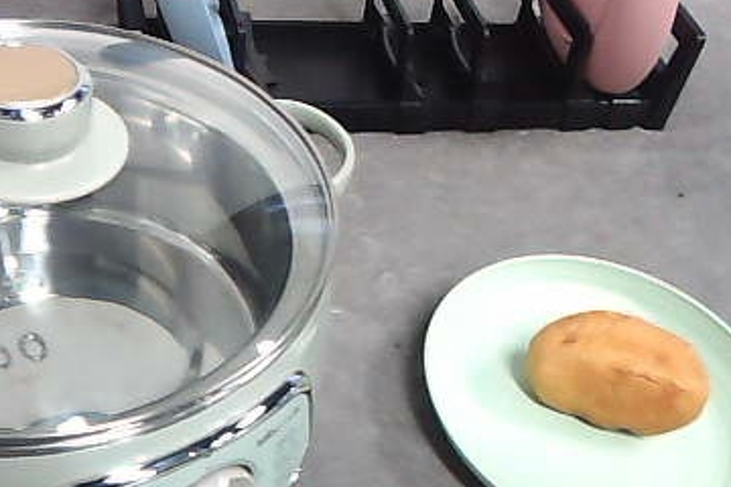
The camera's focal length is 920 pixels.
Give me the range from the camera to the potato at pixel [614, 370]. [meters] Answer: 0.482 m or so.
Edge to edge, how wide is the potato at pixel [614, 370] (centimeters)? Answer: Maybe 6.2 cm.
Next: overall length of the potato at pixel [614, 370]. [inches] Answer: Looks like 3.7 in.
